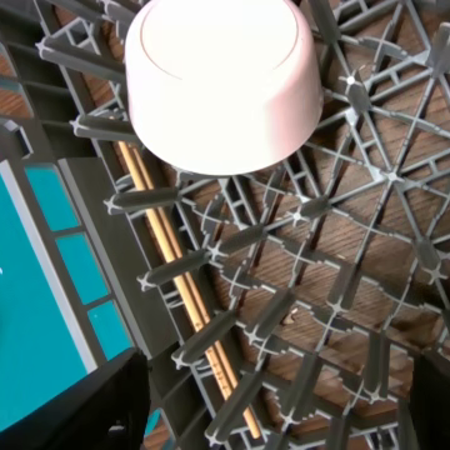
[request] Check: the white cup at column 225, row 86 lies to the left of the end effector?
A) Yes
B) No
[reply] A
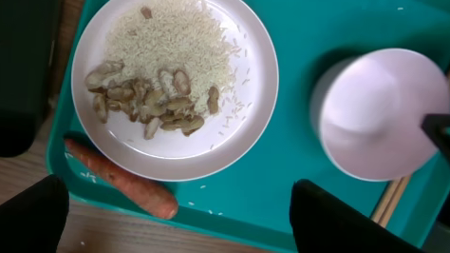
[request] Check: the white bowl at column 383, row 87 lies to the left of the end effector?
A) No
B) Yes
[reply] A
